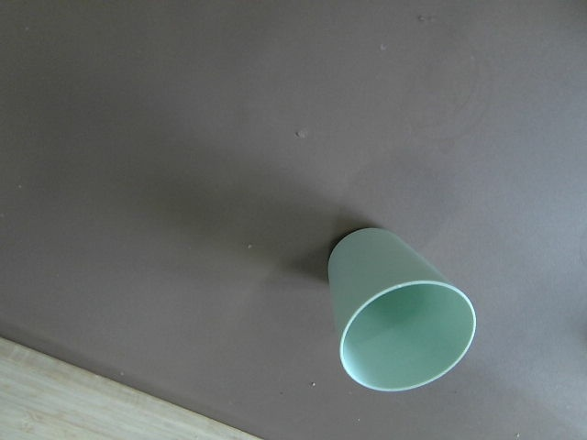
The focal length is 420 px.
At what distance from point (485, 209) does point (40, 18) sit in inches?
11.56

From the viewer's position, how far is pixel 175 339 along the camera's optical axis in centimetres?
31.7

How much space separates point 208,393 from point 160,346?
61 mm

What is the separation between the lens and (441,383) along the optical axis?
14.63 inches

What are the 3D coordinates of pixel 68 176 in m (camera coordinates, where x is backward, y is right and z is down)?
(-0.254, -0.136, -0.025)

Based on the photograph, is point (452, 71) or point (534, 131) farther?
point (534, 131)

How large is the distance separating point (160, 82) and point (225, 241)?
0.107 meters

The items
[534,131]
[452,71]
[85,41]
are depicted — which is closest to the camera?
[85,41]

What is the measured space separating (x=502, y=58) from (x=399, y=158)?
3.26 inches

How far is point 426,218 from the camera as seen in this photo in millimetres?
296

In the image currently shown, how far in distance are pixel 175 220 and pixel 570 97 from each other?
264 millimetres

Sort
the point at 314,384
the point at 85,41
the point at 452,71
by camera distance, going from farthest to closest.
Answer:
the point at 314,384
the point at 452,71
the point at 85,41

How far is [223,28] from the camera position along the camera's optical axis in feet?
0.752

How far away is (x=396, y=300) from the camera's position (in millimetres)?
297

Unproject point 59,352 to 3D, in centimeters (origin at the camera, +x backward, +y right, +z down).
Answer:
(-31.1, -17.3, 9.8)

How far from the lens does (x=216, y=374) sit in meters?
0.337

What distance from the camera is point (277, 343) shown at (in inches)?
13.00

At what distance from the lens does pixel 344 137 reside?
0.264 m

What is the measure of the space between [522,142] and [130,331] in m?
0.302

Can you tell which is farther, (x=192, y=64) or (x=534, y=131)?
(x=534, y=131)

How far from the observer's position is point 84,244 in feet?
0.901

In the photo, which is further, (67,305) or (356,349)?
(67,305)

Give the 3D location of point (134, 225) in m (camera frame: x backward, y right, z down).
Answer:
(-0.273, -0.103, 0.005)
